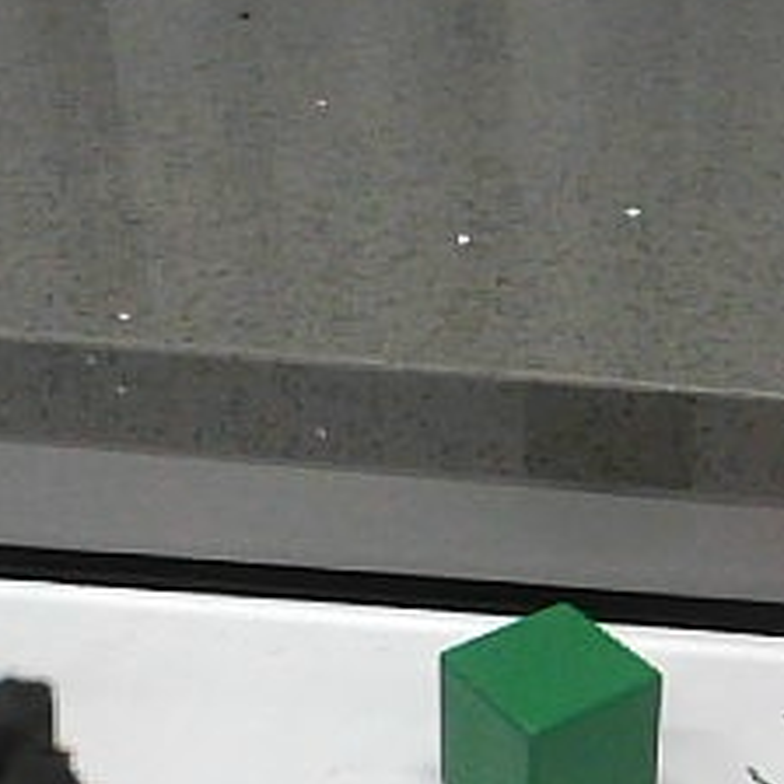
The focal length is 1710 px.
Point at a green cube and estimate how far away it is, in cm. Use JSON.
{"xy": [551, 712], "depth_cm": 48.0}
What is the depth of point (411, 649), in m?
0.584
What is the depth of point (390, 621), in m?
0.598
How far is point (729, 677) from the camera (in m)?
0.579
